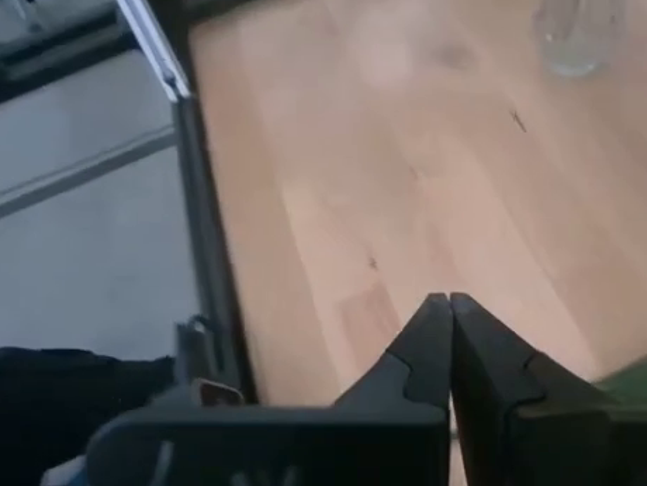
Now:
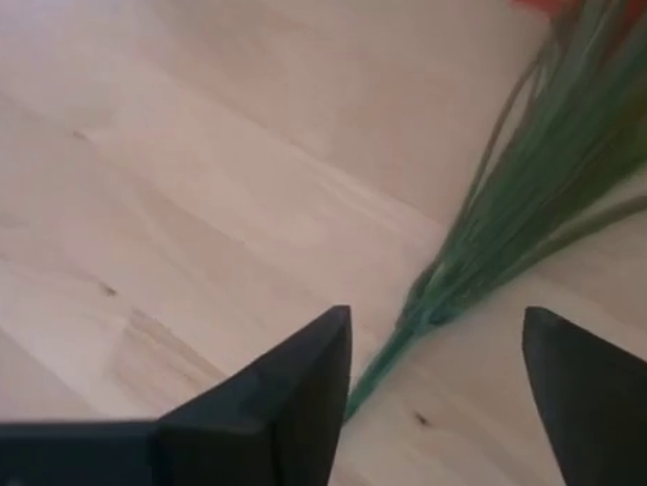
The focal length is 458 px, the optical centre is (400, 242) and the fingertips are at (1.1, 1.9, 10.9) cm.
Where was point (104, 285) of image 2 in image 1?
[372, 258]
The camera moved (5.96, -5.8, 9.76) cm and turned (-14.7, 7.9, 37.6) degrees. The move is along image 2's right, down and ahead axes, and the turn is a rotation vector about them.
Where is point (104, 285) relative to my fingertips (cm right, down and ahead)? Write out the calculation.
In image 1: (372, 258)
Lens distortion: small
Without the rotation = (372, 258) rotated by (14.7, -7.9, -37.6) degrees = (289, 182)
Shift in x = 289 - 104 = 185 px
Pixels from centre = 289 - 400 = -111 px
Depth = (focal length * move right - pixels from centre * move ahead) / shift = (458 * 5.96 - (-111) * 9.76) / 185 = (2729.68 - (-1083.36)) / 185 = 3813.04 / 185 = 20.6 cm
Right of the camera: about -13.5 cm
Down from the camera: about 1.9 cm
From the fingertips = (right, down, depth) - fingertips = (-13.5, 1.9, 20.6) - (1.1, 1.9, 10.9) = (-14.6, 0.0, 9.7) cm
Between the fingers? no
